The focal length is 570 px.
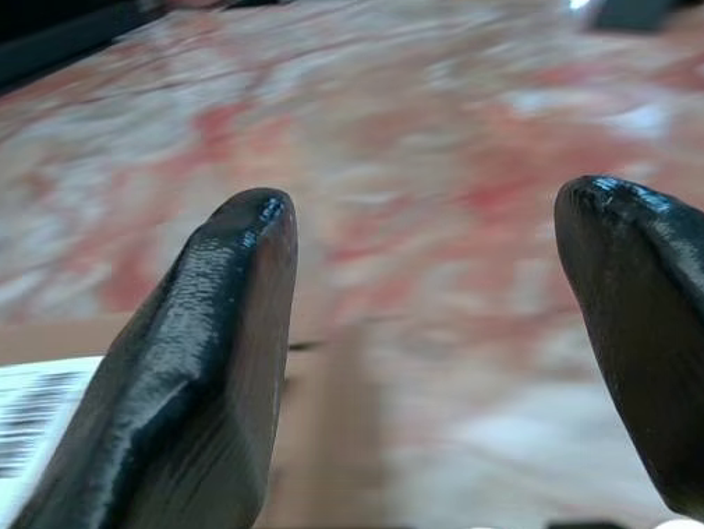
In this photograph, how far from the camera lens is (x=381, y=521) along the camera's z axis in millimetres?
142

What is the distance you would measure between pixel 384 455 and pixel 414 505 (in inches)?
0.69

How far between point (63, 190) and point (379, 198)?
223mm

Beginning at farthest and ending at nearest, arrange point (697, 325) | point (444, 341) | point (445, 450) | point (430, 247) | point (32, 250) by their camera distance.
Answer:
1. point (32, 250)
2. point (430, 247)
3. point (444, 341)
4. point (445, 450)
5. point (697, 325)

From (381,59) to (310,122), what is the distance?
13.9 cm

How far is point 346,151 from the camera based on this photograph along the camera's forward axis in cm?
34.1

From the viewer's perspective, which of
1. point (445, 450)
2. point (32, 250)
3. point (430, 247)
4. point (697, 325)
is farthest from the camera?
point (32, 250)

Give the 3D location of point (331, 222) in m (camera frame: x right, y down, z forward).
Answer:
(-0.010, -0.020, 0.273)

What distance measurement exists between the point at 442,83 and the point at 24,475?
35.5cm

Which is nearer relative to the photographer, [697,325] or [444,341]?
[697,325]

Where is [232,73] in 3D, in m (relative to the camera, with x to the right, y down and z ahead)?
(-0.114, -0.182, 0.542)

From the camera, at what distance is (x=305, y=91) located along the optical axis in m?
0.457

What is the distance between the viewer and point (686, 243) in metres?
0.064

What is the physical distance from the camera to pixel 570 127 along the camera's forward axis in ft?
1.028

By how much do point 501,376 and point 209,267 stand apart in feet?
0.428

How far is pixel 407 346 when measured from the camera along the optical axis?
0.193 meters

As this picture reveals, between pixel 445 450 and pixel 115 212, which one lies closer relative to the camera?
pixel 445 450

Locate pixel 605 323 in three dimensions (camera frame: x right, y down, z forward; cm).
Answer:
(3.7, 0.9, 8.1)

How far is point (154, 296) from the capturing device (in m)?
0.065

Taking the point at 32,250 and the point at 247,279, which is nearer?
the point at 247,279

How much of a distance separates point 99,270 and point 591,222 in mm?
253

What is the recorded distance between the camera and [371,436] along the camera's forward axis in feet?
0.538

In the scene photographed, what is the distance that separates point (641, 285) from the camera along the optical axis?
0.068 m
